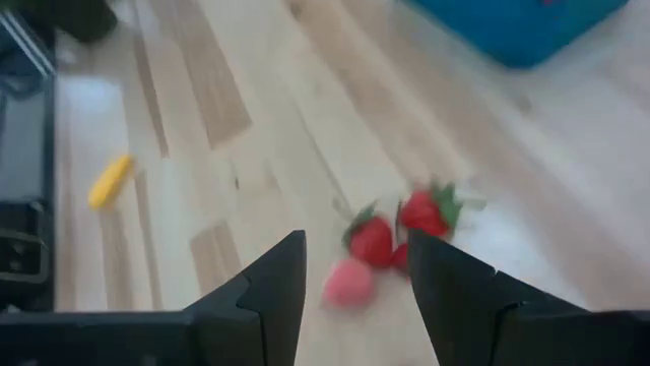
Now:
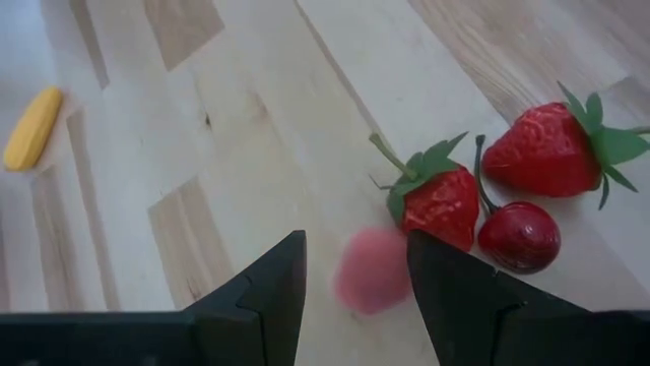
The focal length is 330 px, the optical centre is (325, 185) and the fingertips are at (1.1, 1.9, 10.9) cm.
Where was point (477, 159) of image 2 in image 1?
[396, 214]
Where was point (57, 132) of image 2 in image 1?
[126, 185]
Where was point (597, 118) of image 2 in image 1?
[449, 196]
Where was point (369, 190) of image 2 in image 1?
[333, 232]
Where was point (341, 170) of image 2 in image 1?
[317, 219]
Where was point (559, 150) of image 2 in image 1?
[423, 213]
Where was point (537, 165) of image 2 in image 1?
[416, 220]
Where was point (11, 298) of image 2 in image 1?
[77, 298]
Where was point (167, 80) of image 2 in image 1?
[210, 156]
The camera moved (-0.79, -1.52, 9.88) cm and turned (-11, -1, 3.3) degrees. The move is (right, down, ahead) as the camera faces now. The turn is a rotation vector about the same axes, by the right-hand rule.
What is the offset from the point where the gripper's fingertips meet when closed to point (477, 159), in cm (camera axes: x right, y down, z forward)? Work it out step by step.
In image 1: (396, 214)
Lens distortion: small
Corrected for the turn = (396, 214) rotated by (11, 1, -3.3) degrees = (402, 146)
Disparity in x = 402 - 477 = -75 px
Pixels from centre = 402 - 325 = 77 px
Depth = (focal length * move right - pixels from centre * move ahead) / disparity = (330 * (-0.79) - 77 * 9.88) / (-75) = (-260.7 - 760.76) / (-75) = -1021.46 / (-75) = 13.6 cm
Right of the camera = (x - centre x) * depth / focal length = (477 - 325) * 13.6 / 330 = 6.3 cm
Down from the camera = (y - centre y) * depth / focal length = (159 - 185) * 13.6 / 330 = -1.1 cm
Offset = (right, down, depth) - fingertips = (6.3, -1.1, 13.6) - (1.1, 1.9, 10.9) = (5.2, -3.0, 2.7) cm
Between the fingers? no
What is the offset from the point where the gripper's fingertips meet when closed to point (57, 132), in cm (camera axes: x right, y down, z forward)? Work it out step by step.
In image 1: (126, 185)
Lens distortion: small
Corrected for the turn = (126, 185) rotated by (11, 1, -3.3) degrees = (129, 133)
Disparity in x = 129 - 57 = 72 px
Pixels from centre = 129 - 325 = -196 px
Depth = (focal length * move right - pixels from centre * move ahead) / disparity = (330 * (-0.79) - (-196) * 9.88) / 72 = (-260.7 - (-1936.48)) / 72 = 1675.78 / 72 = 23.3 cm
Right of the camera ≈ -19.2 cm
Down from the camera ≈ -3.8 cm
Offset = (right, down, depth) - fingertips = (-19.2, -3.8, 23.3) - (1.1, 1.9, 10.9) = (-20.3, -5.7, 12.4) cm
Between the fingers? no
